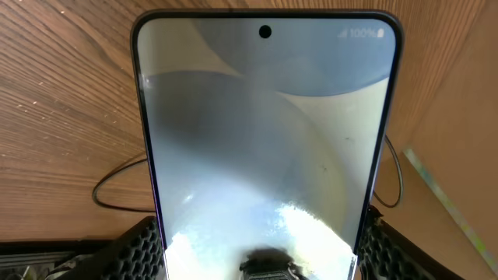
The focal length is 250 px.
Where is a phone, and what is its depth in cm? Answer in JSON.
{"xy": [265, 84], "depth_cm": 6.8}
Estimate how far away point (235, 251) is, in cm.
9.4
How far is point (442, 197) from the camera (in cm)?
79.9
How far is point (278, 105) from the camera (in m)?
0.070
